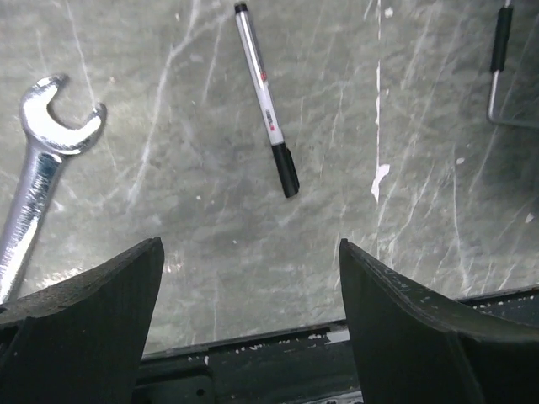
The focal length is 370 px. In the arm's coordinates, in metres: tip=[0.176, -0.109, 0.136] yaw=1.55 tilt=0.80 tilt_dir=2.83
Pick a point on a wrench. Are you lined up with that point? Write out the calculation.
Wrench: at (59, 142)
Where the gripper would land if lowered vertically: (208, 204)
Offset right in the image ~ -0.098 m
Offset up in the image ~ 0.044 m
Image right, in the arm's axes = (cos(yaw), sin(yaw)) = (cos(1.55), sin(1.55)) = (0.021, 1.000)
Image up, in the arm's axes = (-sin(yaw), cos(yaw)) = (-1.000, 0.021)
Move = offset right * image right + offset up * image up = -0.098 * (0.021, 1.000) + 0.044 * (-1.000, 0.021) = (-0.046, -0.097) m
Goal = tip + move = (0.176, -0.109) + (-0.046, -0.097) = (0.130, -0.206) m
Length of the move = sqrt((-0.046)**2 + (-0.097)**2) = 0.107 m
Lined up (within 0.02 m)? 0.107 >= 0.02, so no
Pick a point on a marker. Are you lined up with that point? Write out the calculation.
Marker: at (282, 153)
Where the gripper would land if lowered vertically: (208, 204)
Offset right in the image ~ 0.055 m
Offset up in the image ~ 0.038 m
Image right, in the arm's axes = (cos(yaw), sin(yaw)) = (cos(1.55), sin(1.55)) = (0.021, 1.000)
Image up, in the arm's axes = (-sin(yaw), cos(yaw)) = (-1.000, 0.021)
Move = offset right * image right + offset up * image up = 0.055 * (0.021, 1.000) + 0.038 * (-1.000, 0.021) = (-0.037, 0.056) m
Goal = tip + move = (0.176, -0.109) + (-0.037, 0.056) = (0.139, -0.053) m
Length of the move = sqrt((-0.037)**2 + 0.056**2) = 0.067 m
Lined up (within 0.02 m)? 0.067 >= 0.02, so no
